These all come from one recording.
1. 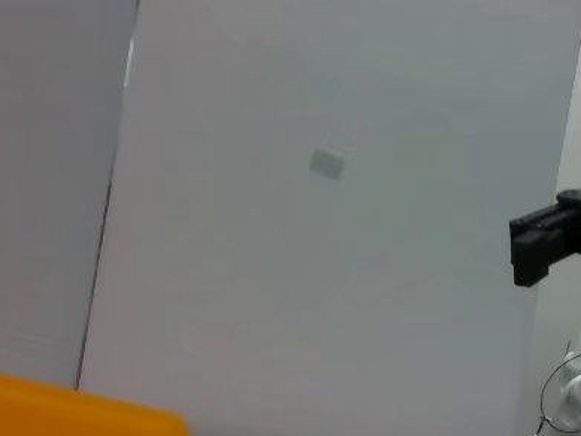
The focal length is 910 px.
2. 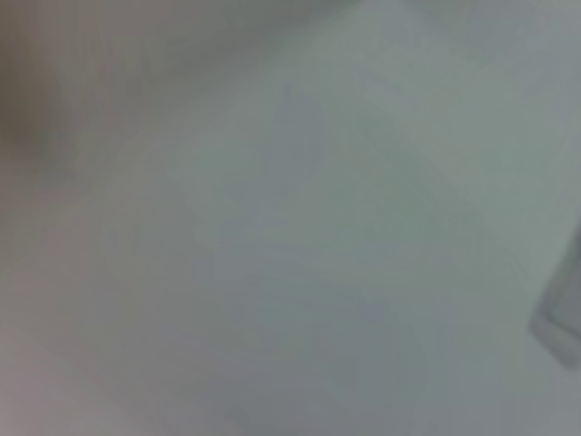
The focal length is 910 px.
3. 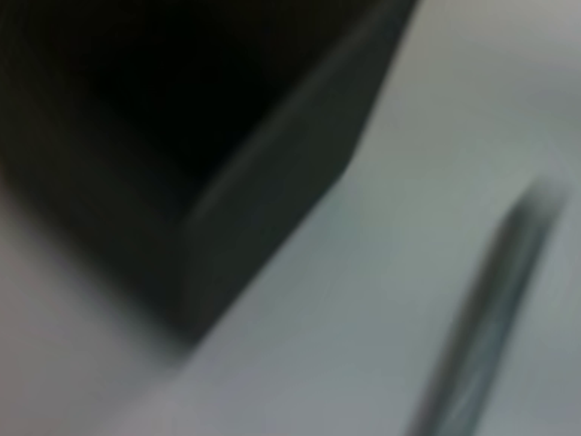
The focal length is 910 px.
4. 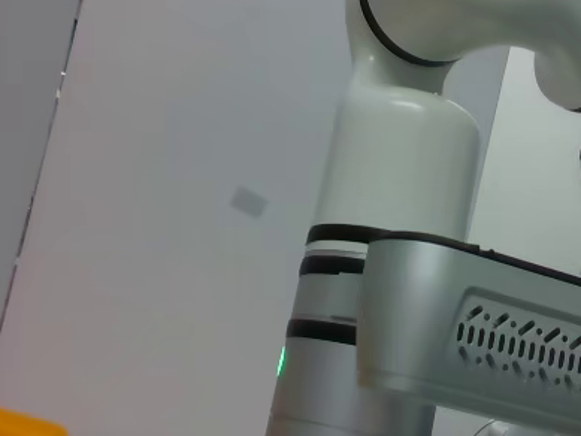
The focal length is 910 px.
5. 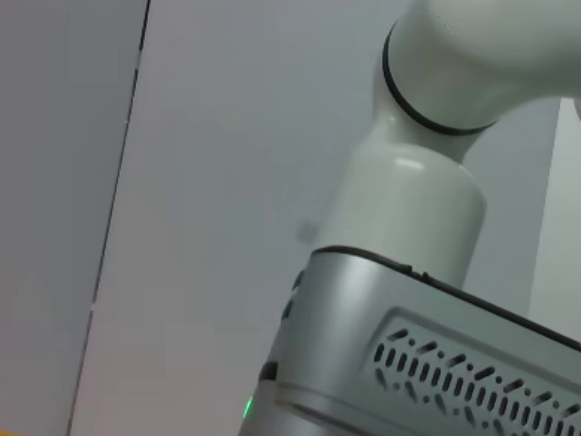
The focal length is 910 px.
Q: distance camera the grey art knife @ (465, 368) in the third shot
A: Approximately 9.5 inches
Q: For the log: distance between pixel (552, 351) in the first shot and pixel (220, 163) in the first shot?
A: Approximately 71.7 inches
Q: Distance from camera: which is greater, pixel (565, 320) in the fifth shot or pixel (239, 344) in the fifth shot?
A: Pixel (565, 320) in the fifth shot
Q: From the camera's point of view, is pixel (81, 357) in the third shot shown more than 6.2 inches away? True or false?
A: True
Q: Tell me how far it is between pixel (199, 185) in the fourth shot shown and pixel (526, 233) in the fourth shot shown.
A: Approximately 71.3 inches
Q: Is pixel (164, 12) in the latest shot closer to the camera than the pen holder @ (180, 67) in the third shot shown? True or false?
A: False
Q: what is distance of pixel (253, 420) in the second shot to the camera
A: Approximately 7.4 inches
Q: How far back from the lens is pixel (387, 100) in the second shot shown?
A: Approximately 7.5 inches
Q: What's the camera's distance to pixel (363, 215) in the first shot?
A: Approximately 31.7 inches
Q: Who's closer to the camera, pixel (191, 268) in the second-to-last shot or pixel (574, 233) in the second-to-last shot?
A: Pixel (191, 268) in the second-to-last shot
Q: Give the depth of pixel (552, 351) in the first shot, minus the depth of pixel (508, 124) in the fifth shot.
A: 63.9 inches
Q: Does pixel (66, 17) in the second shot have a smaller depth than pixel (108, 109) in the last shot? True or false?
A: True
